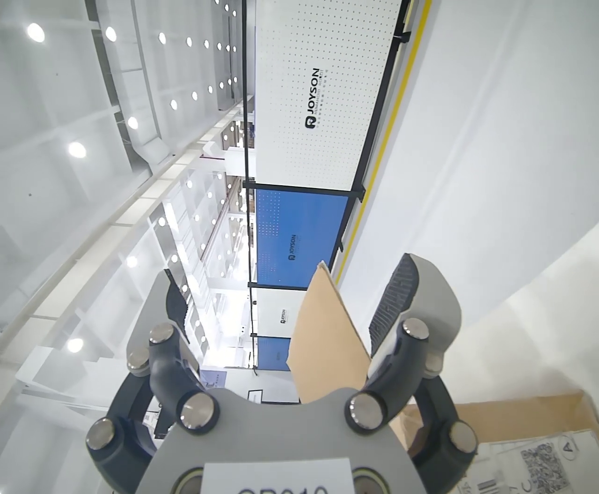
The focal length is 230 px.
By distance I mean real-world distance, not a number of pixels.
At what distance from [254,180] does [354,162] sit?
0.97 m

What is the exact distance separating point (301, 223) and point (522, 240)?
6.205 feet

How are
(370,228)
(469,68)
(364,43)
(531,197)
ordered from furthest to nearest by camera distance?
(370,228)
(364,43)
(469,68)
(531,197)

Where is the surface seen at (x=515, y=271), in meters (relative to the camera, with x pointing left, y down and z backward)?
(-0.785, 0.079, -0.751)

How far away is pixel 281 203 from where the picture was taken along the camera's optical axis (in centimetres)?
233.5

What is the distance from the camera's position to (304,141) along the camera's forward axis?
6.452 feet

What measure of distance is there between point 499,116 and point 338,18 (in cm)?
132.1

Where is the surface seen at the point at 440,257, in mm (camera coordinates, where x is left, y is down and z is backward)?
(-765, 49, -1153)

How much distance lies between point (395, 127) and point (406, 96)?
218mm

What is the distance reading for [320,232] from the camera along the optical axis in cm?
255.8

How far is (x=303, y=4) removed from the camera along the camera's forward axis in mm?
1383

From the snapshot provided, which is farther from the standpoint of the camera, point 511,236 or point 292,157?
point 292,157

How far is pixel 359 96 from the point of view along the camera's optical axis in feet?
5.70

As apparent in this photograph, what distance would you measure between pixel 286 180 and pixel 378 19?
137.6 cm

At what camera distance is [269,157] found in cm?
206.6

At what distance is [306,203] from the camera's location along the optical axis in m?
2.33

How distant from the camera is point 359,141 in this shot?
196.0 cm

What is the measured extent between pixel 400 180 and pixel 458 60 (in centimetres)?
72.2

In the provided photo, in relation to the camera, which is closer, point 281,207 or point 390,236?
point 390,236

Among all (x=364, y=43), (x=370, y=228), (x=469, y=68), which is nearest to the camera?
(x=469, y=68)

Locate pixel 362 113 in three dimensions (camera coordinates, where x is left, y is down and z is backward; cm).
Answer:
(-58.3, -110.4, -181.4)

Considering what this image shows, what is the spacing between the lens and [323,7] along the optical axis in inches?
54.80

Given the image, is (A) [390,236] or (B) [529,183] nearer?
(B) [529,183]
